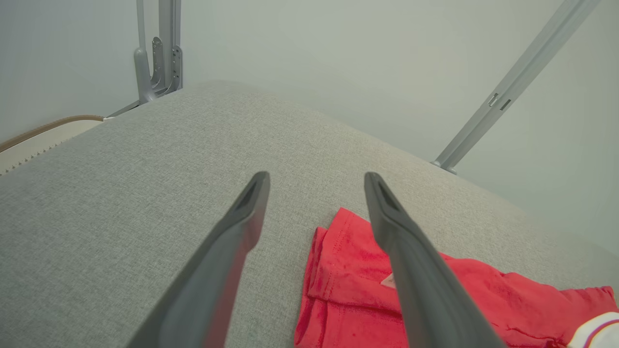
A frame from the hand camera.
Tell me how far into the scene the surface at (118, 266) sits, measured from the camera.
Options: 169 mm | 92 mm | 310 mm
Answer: 169 mm
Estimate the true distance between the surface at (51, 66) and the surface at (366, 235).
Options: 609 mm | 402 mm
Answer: 609 mm
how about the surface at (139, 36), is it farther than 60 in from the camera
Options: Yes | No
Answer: No
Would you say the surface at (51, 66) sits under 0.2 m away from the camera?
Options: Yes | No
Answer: No
